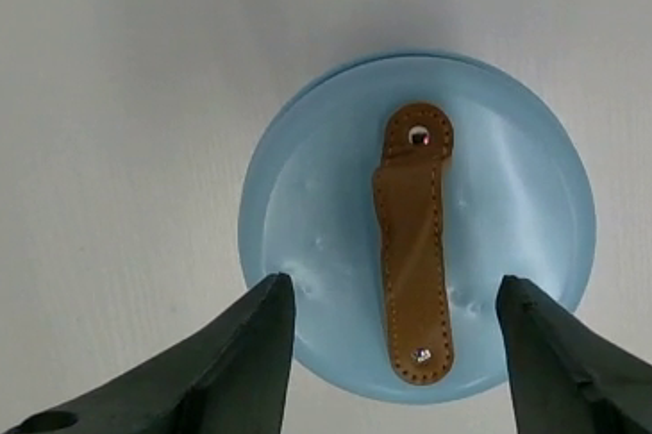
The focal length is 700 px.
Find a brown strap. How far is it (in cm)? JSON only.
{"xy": [418, 133], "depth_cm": 18.8}
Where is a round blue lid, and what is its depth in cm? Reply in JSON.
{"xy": [518, 195], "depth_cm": 19.8}
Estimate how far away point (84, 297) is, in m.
0.370
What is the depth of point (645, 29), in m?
0.351
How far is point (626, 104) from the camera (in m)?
0.358
